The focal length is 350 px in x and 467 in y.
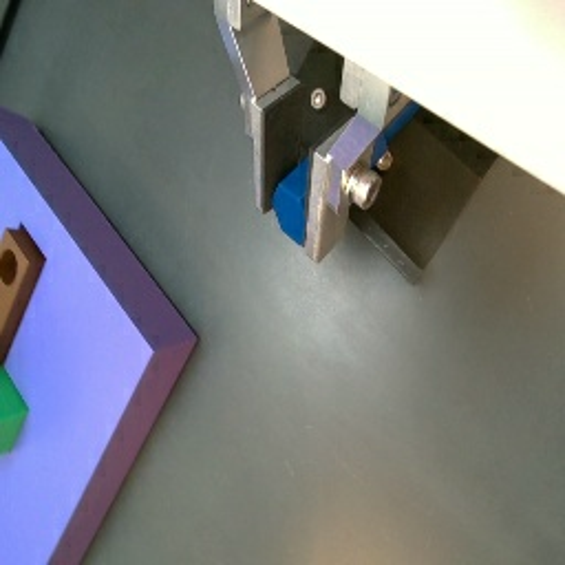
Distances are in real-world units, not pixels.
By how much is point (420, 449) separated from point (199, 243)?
0.181 metres

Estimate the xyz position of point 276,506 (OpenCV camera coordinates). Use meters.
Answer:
(0.001, 0.115, 0.238)

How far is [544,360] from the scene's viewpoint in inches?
7.31

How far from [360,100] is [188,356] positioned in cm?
20.0

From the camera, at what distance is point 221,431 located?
25.3cm

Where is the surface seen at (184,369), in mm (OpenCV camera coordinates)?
(-70, 48, 264)

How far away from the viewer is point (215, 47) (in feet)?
0.830

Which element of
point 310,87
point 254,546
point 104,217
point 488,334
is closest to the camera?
point 488,334

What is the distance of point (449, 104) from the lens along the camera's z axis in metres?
0.069

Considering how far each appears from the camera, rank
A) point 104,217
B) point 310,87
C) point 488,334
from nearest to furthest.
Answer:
point 488,334, point 310,87, point 104,217

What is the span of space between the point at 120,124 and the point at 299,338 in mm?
198

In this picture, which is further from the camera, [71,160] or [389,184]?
[71,160]

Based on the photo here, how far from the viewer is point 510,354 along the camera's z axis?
19.1 centimetres

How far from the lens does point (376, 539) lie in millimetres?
216

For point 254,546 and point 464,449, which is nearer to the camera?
point 464,449

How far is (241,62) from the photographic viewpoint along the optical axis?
0.120 m

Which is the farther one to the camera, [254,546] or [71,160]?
[71,160]

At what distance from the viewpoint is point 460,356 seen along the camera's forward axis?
7.86 inches

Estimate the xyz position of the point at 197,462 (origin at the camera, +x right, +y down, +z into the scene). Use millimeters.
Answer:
(-59, 100, 260)

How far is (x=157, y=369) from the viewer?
0.225 metres

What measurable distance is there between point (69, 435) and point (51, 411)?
0.065 ft

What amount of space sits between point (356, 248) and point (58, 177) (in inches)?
9.32

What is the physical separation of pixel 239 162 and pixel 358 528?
0.660 ft
